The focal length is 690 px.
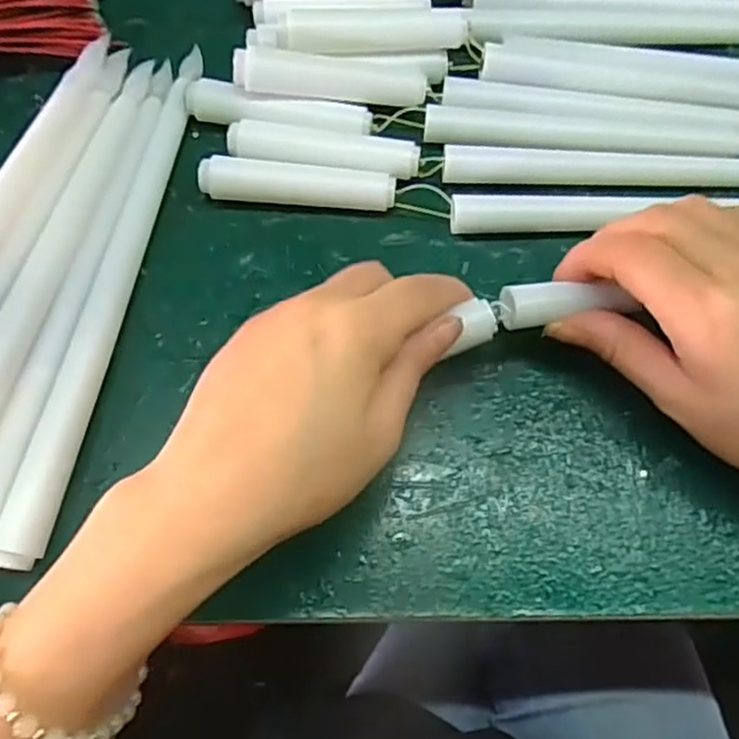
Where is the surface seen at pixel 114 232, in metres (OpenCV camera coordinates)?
(-0.113, -0.060, 0.303)

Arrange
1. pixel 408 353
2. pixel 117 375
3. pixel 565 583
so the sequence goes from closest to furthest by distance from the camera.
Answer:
1. pixel 408 353
2. pixel 565 583
3. pixel 117 375

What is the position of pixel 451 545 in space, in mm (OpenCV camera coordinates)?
(32, 69, 269)

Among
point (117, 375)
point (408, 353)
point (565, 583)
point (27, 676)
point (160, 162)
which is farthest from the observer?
point (160, 162)

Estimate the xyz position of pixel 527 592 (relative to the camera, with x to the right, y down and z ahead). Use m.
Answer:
(0.061, 0.086, 0.262)

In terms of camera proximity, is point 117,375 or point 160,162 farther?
point 160,162

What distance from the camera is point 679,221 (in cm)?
24.6

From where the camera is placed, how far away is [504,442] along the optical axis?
0.282m

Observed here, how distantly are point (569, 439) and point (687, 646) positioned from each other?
0.895 feet

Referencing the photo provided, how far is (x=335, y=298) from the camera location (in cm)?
22.8

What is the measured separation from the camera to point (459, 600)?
0.859ft

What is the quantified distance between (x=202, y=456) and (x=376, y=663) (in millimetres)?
381

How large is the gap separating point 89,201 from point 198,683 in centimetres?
85.7

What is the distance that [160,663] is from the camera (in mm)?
959

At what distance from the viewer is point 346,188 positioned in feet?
1.017

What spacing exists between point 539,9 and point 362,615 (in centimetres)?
29.6

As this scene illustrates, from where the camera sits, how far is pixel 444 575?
26.5 cm

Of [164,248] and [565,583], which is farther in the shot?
[164,248]

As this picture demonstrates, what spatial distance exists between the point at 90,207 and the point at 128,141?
0.127 ft

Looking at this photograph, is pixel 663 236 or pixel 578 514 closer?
pixel 663 236

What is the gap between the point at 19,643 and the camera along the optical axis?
197mm

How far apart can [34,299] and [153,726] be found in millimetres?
856

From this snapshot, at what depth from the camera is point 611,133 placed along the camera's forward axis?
0.329 metres
